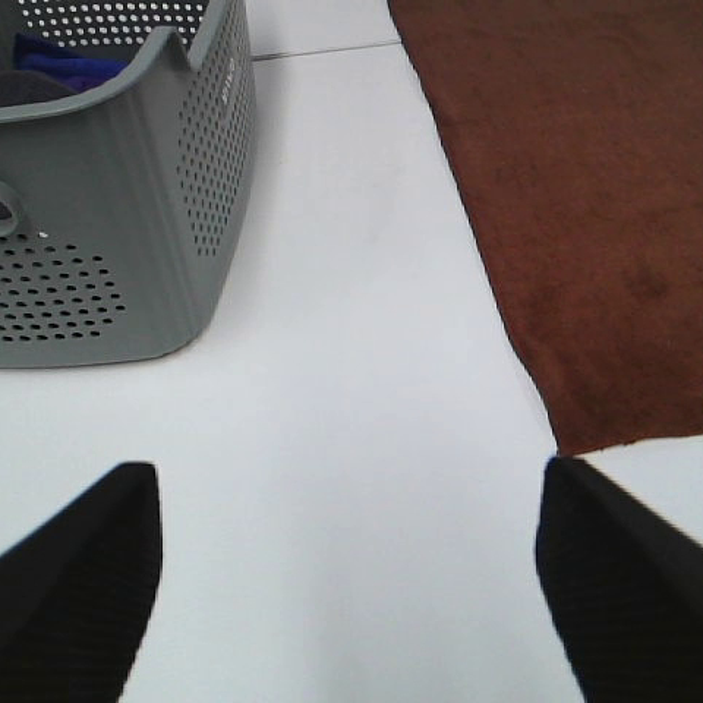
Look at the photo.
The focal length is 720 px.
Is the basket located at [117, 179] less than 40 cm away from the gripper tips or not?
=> yes
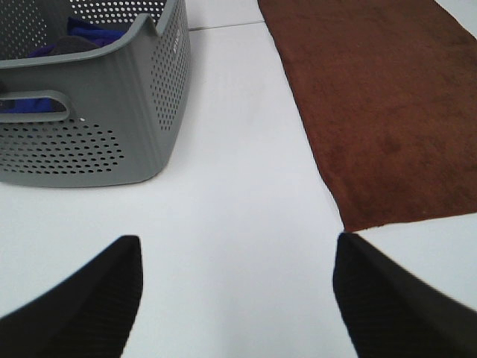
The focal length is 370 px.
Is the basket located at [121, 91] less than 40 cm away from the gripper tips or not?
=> yes
